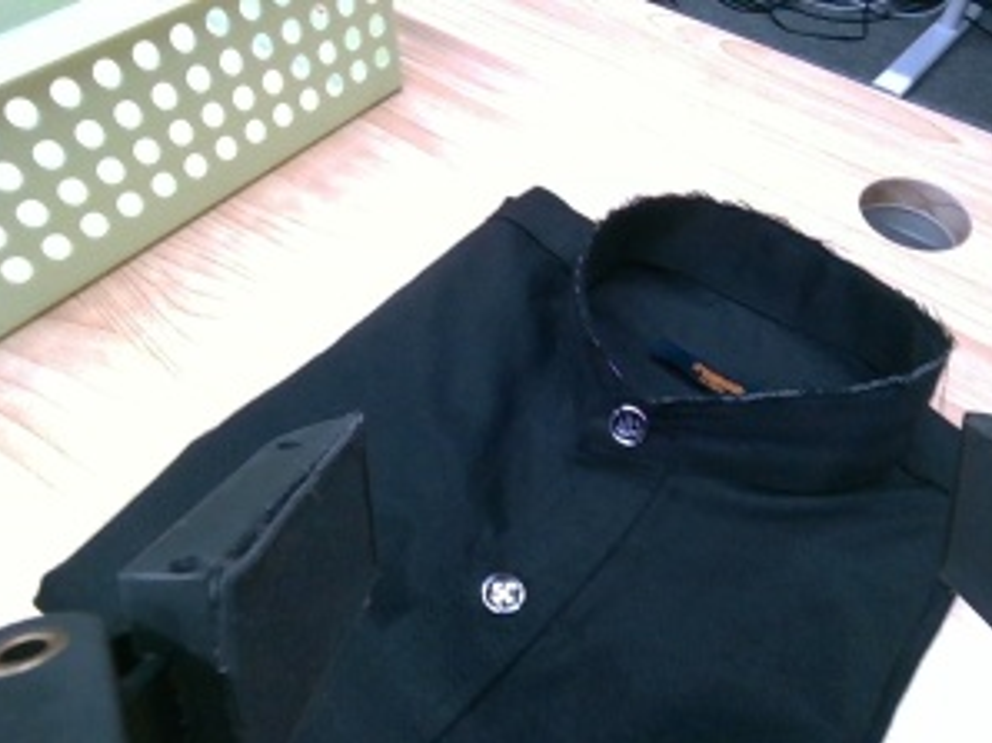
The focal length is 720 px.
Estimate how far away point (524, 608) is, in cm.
18.6
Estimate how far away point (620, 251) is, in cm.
26.6
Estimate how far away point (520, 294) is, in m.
0.245
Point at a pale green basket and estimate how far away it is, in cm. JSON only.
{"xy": [48, 174], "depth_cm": 24.4}
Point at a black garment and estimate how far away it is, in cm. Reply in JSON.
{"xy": [710, 524], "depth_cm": 20.0}
